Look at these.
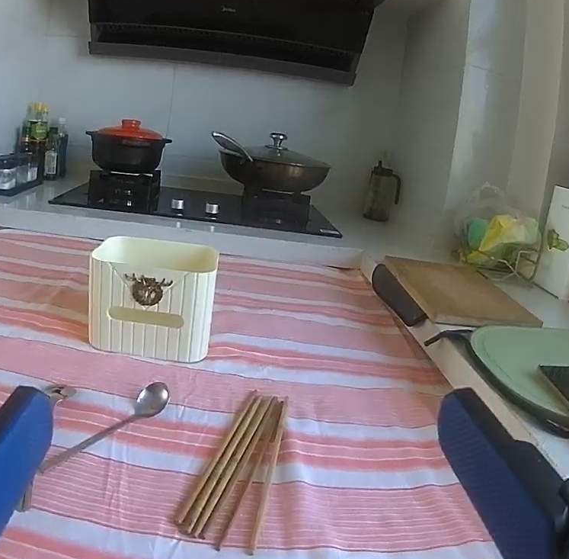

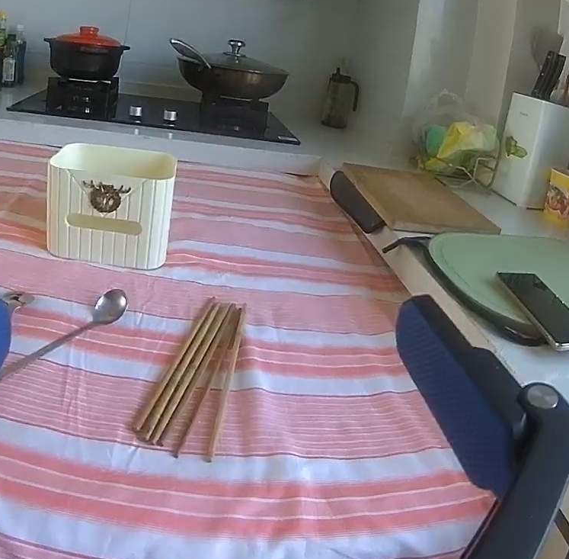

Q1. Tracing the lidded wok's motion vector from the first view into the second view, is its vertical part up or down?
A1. up

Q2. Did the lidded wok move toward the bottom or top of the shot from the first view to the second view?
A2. top

